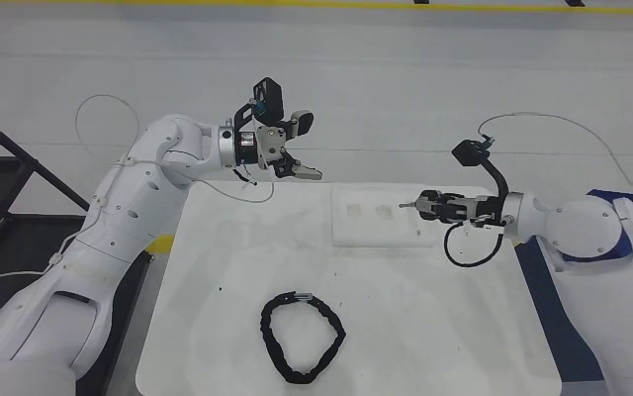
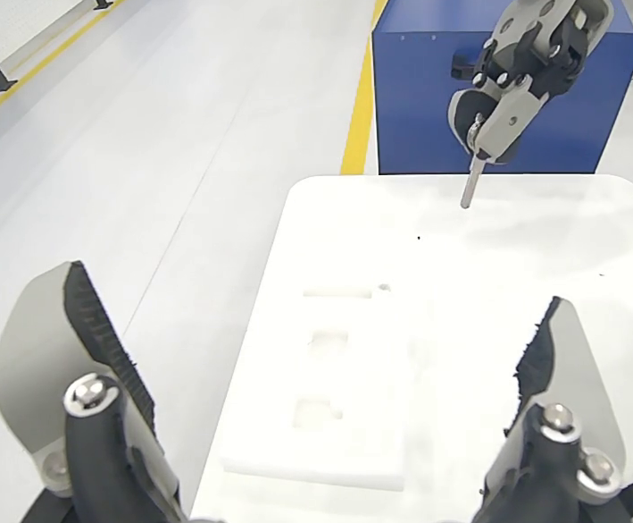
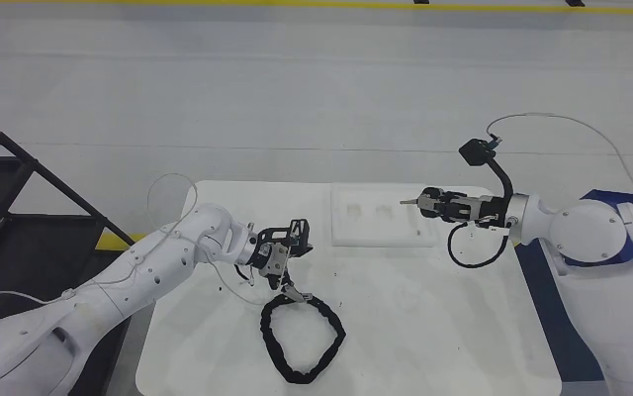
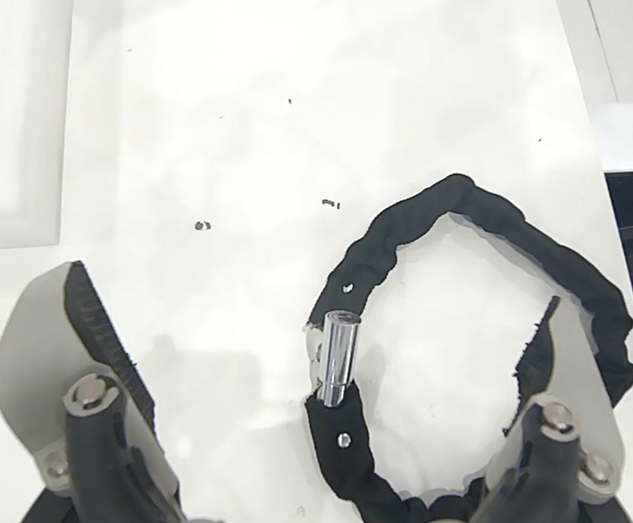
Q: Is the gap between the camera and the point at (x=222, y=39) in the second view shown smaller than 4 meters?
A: Yep.
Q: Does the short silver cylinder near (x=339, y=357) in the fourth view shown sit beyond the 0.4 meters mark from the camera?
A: Nope.
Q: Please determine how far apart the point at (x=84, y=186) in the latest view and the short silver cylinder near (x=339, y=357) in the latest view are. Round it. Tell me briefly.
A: About 0.2 meters, straight-line.
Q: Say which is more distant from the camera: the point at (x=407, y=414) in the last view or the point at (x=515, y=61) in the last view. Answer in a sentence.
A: The point at (x=515, y=61) in the last view, it's more distant.
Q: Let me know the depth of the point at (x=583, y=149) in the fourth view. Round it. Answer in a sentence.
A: It's 0.3 meters away.
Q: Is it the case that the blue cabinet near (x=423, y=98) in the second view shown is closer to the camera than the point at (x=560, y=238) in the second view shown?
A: Nope.
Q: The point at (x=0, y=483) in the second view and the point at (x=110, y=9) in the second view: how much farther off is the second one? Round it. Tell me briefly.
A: 2.6 meters farther.
